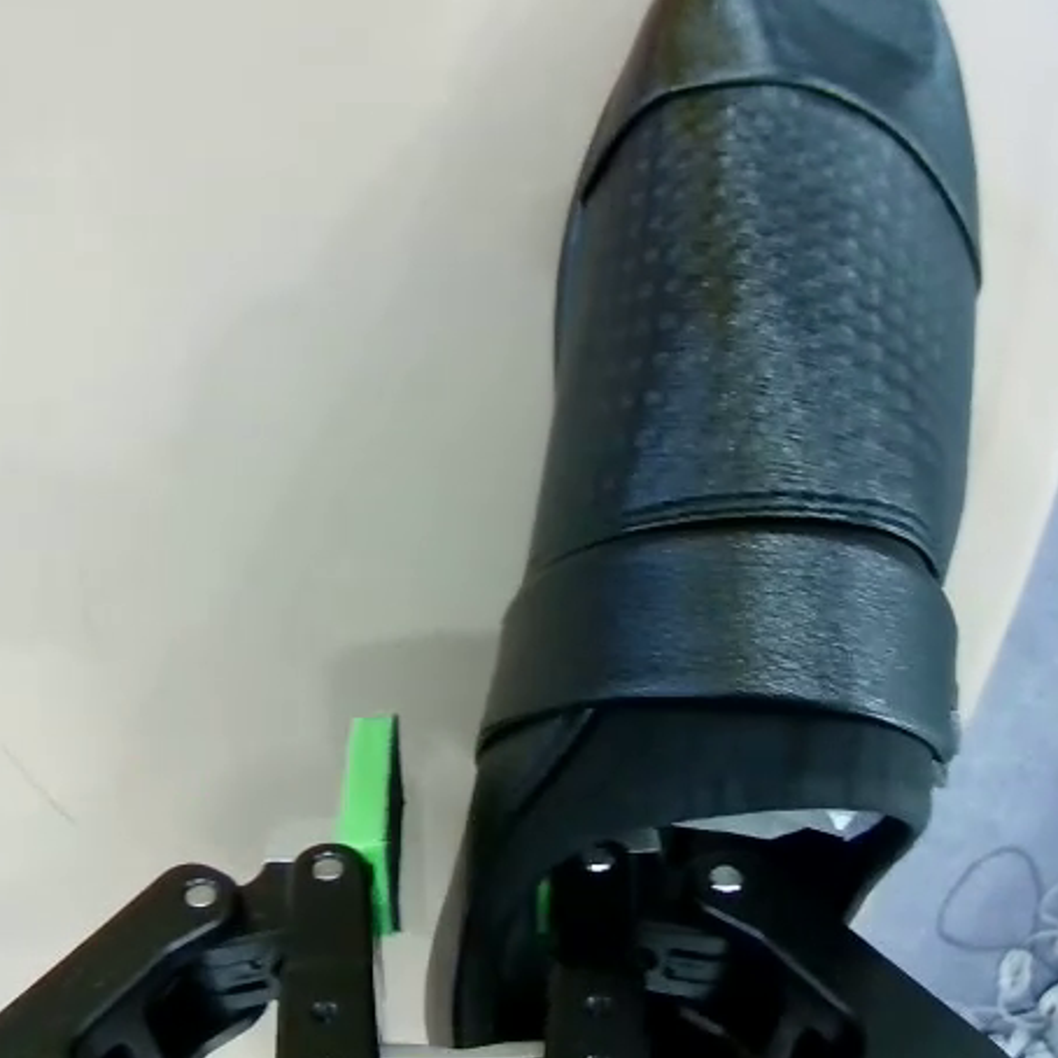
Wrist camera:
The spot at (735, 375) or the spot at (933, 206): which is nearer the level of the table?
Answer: The spot at (933, 206).
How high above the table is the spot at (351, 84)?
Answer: 0.000 m.
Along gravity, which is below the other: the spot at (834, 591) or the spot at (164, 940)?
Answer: The spot at (834, 591).
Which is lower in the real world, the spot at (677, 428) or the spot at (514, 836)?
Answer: The spot at (677, 428).
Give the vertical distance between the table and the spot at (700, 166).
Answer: 0.044 m.
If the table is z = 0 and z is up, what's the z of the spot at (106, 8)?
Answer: 0.000 m.
